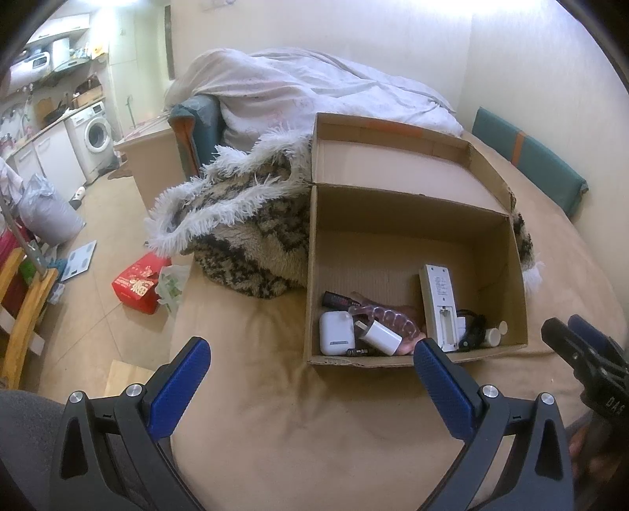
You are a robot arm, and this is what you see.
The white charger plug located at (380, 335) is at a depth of 262mm.
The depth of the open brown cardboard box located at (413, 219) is 300mm.
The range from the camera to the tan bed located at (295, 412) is 234mm.
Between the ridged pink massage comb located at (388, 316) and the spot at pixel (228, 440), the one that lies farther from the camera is the ridged pink massage comb located at (388, 316).
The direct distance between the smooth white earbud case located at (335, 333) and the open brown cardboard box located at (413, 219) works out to 179mm.
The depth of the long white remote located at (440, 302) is 284mm.
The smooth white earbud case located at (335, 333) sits 281mm from the camera.
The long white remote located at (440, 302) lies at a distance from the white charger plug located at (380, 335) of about 97mm.
